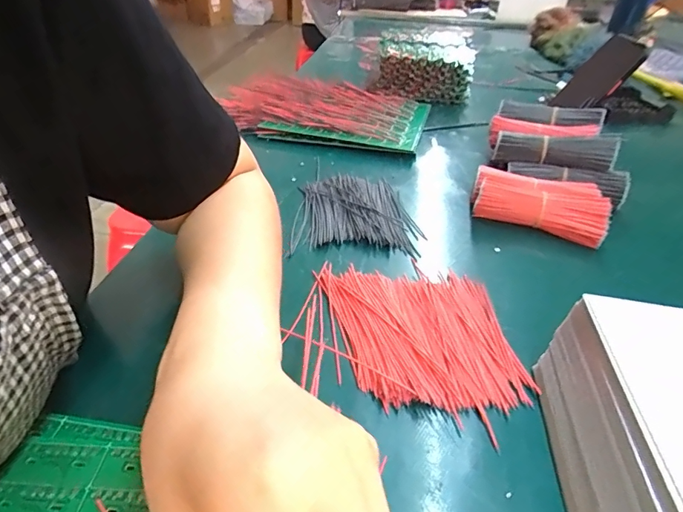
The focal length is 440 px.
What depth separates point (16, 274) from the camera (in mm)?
180

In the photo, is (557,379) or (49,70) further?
(557,379)

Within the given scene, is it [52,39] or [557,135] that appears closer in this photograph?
[52,39]

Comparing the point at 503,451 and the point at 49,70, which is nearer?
the point at 49,70

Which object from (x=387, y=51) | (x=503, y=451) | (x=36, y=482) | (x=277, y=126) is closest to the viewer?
(x=36, y=482)

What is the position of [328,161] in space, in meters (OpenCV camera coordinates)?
(-0.016, -0.117, 0.547)

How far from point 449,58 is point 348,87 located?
0.164m

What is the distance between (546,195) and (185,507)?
414 millimetres

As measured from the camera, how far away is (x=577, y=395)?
0.817 feet

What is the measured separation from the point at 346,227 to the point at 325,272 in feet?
0.226

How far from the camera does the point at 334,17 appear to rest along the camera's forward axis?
181.9cm

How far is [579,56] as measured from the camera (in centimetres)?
88.9

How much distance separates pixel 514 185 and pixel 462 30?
1025mm

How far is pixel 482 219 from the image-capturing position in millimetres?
458

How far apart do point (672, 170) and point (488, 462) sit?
918 millimetres

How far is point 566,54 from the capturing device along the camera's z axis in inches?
37.26

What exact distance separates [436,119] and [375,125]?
4.90 inches

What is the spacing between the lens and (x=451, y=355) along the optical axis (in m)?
0.301

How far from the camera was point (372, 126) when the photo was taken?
1.963ft

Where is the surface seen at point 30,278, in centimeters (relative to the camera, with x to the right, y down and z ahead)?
(-13.3, 1.0, 18.5)

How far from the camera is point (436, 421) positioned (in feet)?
0.873

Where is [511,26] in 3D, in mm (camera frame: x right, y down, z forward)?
(475, -641, 1245)

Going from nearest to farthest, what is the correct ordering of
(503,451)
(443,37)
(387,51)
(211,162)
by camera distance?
(503,451) < (211,162) < (387,51) < (443,37)
